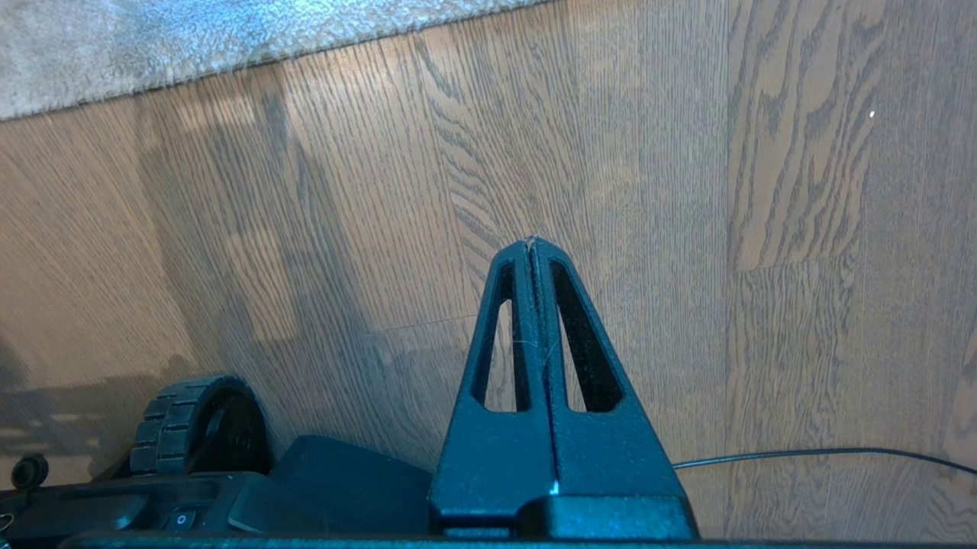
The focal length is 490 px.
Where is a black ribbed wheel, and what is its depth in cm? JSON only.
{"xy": [201, 433], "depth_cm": 46.0}
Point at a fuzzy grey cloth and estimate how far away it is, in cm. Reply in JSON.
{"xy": [89, 50], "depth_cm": 39.8}
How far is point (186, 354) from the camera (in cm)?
53.9
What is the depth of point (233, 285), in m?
0.503
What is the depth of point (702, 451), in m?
0.574
